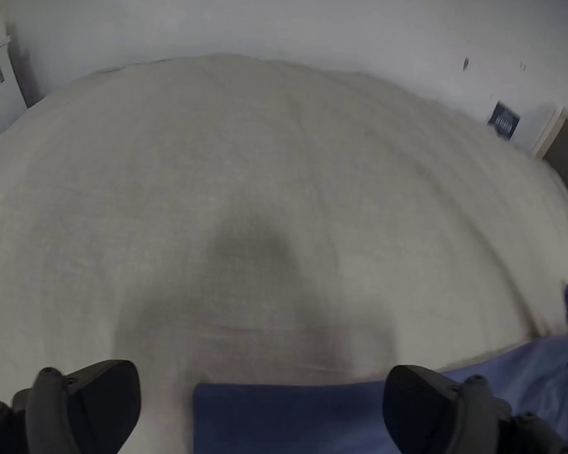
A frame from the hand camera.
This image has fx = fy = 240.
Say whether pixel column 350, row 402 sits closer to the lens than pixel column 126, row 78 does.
Yep
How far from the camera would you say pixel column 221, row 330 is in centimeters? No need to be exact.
Roughly 11 centimeters
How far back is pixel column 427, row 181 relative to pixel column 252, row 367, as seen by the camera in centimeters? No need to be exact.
Roughly 12 centimeters
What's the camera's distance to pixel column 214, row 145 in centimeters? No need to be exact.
Roughly 21 centimeters
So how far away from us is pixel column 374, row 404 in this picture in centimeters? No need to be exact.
Roughly 9 centimeters
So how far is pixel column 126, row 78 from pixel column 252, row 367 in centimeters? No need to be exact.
Roughly 62 centimeters
